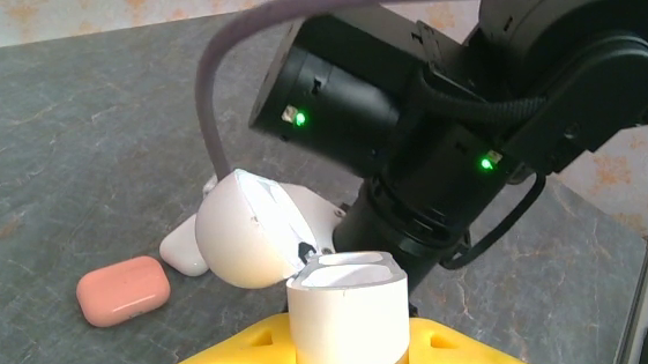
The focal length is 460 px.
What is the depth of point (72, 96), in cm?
48.5
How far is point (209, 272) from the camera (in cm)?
38.4
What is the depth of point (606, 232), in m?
0.618
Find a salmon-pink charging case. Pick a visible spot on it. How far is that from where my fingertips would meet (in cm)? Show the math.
Where the fingertips would meet: pixel (353, 344), depth ≈ 9.4 cm
Salmon-pink charging case: pixel (116, 294), depth ≈ 32.5 cm
Forward = object depth - fingertip depth = 32.5 - 9.4 = 23.1 cm
Right of the fingertips ≈ -16.8 cm
Down from the fingertips ≈ 5.0 cm
Distance = √(forward² + right² + down²) = √(23.1² + (-16.8)² + 5.0²) = 29.0 cm
